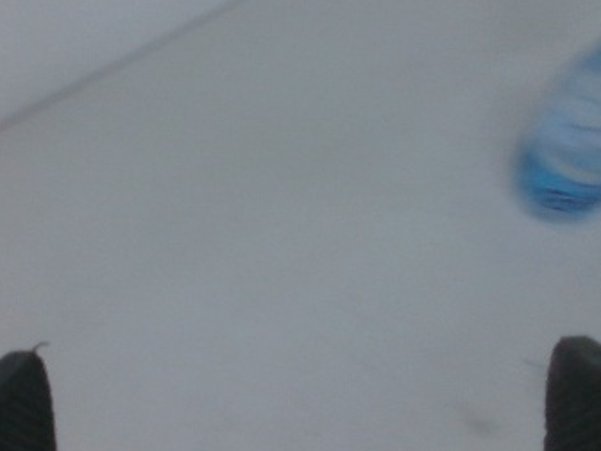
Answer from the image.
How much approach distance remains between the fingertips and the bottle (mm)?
Something like 325 millimetres.
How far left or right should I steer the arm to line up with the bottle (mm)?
My estimate is 171 millimetres to the right.
